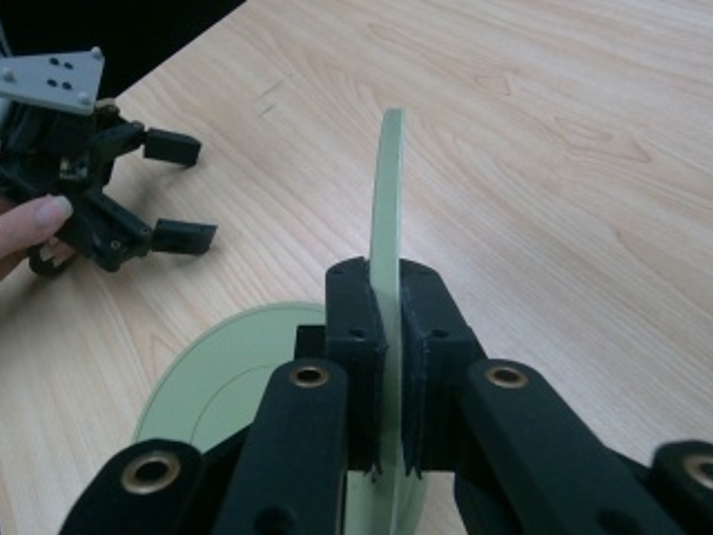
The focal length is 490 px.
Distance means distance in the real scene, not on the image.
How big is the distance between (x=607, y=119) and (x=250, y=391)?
26.2 cm

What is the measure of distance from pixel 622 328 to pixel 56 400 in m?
0.33

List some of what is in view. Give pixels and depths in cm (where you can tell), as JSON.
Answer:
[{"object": "flat plate", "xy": [232, 373], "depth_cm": 26.3}, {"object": "thin plate", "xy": [388, 190]}]

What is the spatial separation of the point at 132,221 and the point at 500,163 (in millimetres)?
227

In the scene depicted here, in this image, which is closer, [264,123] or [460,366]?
[460,366]

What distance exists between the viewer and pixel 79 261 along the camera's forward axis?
0.36 meters

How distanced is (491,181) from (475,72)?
0.333ft

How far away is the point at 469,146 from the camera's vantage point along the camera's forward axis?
31.5cm

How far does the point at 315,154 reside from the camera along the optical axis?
1.148ft

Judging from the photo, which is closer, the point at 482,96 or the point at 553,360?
the point at 553,360

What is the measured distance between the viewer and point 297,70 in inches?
16.08

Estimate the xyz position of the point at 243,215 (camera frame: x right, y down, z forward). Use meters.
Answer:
(-0.079, -0.037, 0.338)

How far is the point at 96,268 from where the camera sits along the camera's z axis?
1.160ft

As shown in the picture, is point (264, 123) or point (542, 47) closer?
point (542, 47)

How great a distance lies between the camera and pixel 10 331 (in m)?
0.34

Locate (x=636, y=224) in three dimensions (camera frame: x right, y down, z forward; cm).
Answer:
(14.6, -2.3, 25.8)

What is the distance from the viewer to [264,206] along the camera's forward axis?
33.8 centimetres

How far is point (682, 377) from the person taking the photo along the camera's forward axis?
0.710 feet
